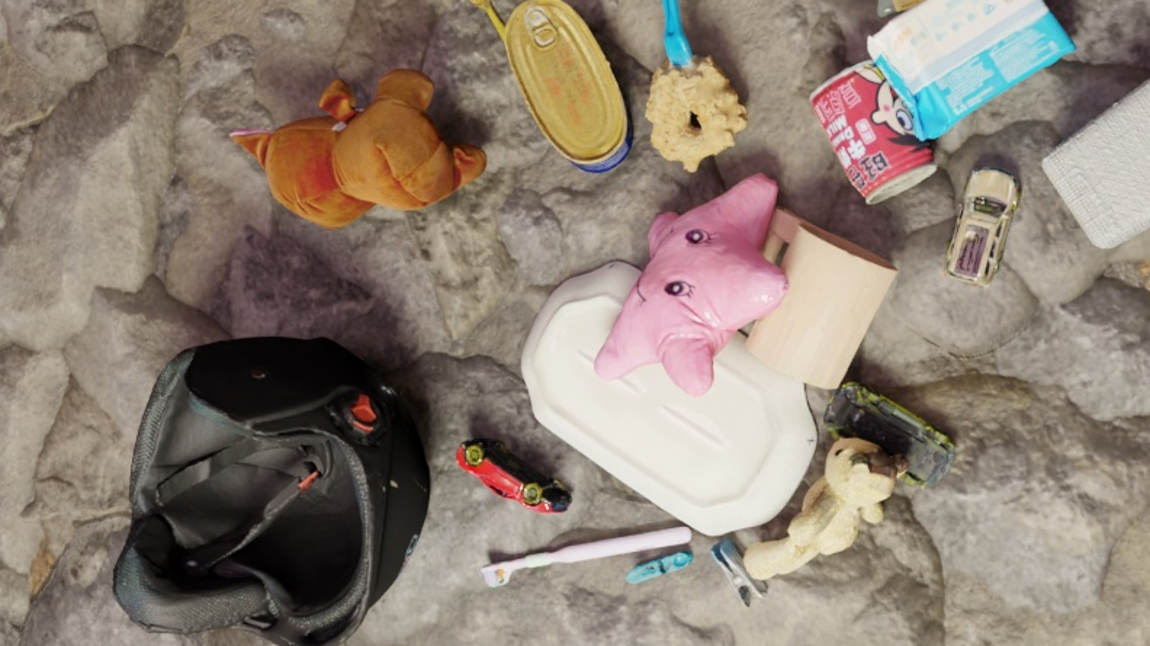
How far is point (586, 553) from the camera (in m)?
1.10
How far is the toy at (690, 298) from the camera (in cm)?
101.8
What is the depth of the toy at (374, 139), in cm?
113.0
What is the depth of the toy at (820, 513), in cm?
101.6
